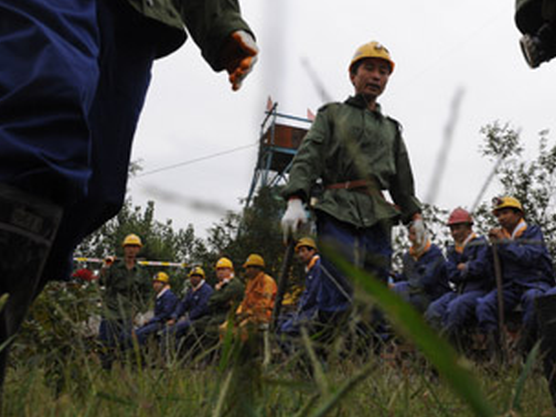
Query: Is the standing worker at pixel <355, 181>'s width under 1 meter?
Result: yes
